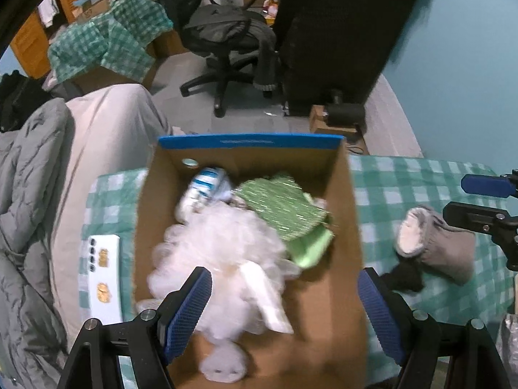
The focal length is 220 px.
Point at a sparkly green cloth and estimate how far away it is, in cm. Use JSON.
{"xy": [284, 204], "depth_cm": 24.9}
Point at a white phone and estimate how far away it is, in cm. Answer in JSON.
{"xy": [103, 276], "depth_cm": 25.7}
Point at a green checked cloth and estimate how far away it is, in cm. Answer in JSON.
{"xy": [400, 182], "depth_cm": 36.0}
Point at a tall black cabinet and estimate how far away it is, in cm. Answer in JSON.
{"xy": [342, 27], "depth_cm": 65.0}
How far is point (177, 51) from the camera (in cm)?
136.8
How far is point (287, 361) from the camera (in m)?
0.257
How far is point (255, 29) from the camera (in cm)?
80.4
